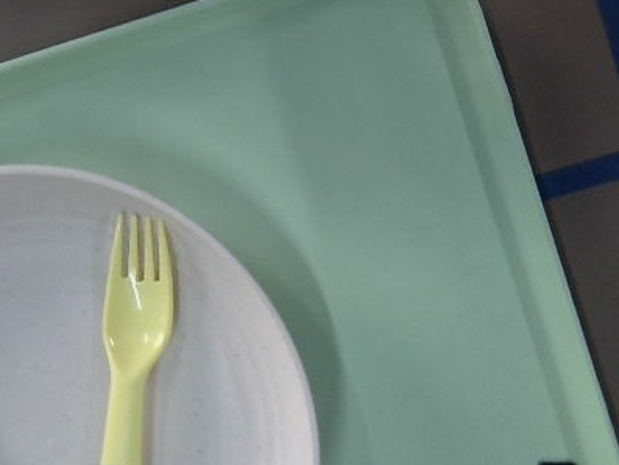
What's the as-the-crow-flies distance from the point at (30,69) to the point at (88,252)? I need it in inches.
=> approximately 2.8 in
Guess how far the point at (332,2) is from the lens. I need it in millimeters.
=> approximately 268 mm
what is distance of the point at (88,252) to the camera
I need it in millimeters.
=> approximately 260 mm
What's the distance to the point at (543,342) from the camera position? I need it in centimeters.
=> approximately 26.7 cm
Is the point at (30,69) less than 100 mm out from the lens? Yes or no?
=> no
